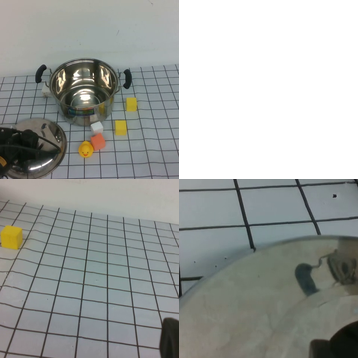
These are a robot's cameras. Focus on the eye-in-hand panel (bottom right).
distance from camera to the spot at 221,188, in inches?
Maybe 10.8 in.
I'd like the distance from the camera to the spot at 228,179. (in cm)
I'd estimate 28.5 cm.
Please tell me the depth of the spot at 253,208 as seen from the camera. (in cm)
26.3 cm, roughly.
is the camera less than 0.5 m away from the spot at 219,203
Yep
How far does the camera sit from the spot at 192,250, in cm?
22.4 cm from the camera.
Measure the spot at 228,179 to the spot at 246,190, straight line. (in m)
Estimated: 0.020 m.
